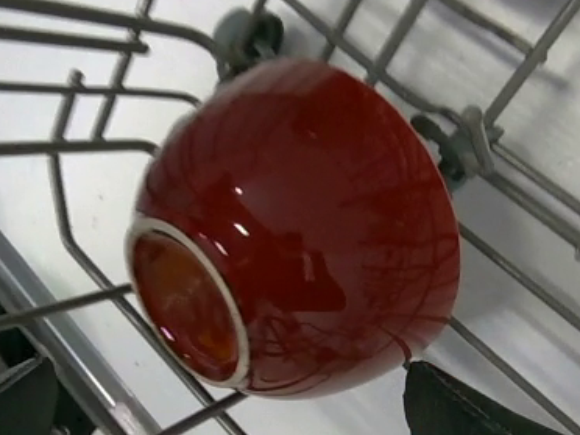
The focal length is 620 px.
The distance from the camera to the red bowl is 16 cm.
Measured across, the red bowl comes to 10 cm.
